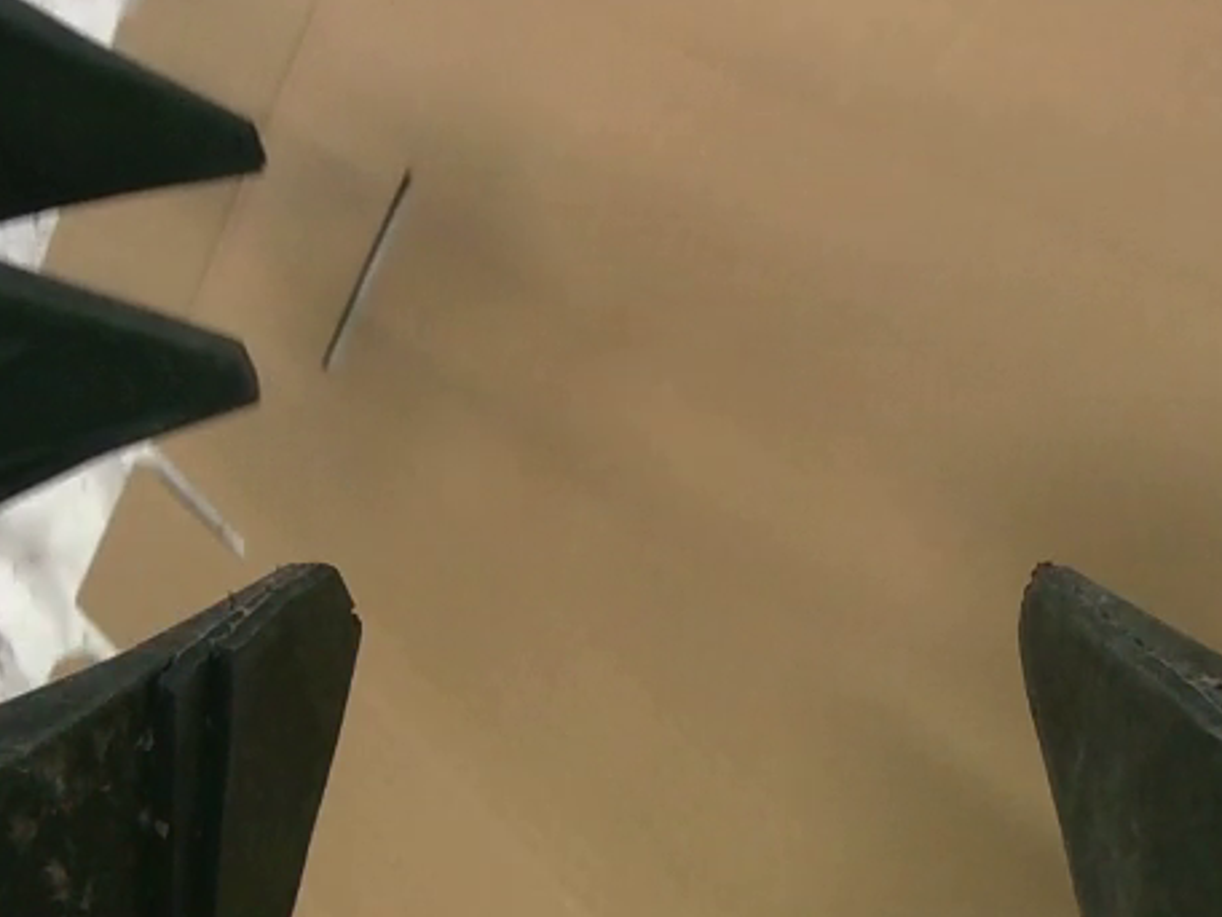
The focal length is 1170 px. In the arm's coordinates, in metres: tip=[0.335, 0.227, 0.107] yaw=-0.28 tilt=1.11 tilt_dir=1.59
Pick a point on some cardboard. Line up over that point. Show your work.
Cardboard: at (987, 234)
Spot straight below the gripper: (944, 600)
Offset right in the picture ≈ 0.013 m
Offset up in the picture ≈ 0.071 m
Picture right, in the arm's axes = (cos(yaw), sin(yaw)) = (cos(-0.28), sin(-0.28)) = (0.961, -0.276)
Picture up, in the arm's axes = (-sin(yaw), cos(yaw)) = (0.276, 0.961)
Move = offset right × picture right + offset up × picture up = 0.013 × (0.961, -0.276) + 0.071 × (0.276, 0.961) = (0.032, 0.065) m
New position = tip + move = (0.335, 0.227) + (0.032, 0.065) = (0.367, 0.292) m
Length of the move = √(0.032² + 0.065²) = 0.072 m
Lined up before the move (within 0.02 m)? 0.072 ≥ 0.02, so no
